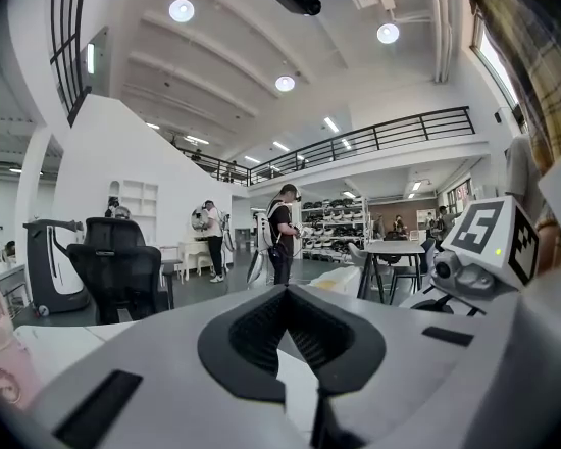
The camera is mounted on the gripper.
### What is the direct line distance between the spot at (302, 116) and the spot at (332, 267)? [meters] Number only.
4.81

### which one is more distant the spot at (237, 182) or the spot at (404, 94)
spot at (237, 182)

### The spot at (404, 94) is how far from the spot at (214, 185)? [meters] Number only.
5.72

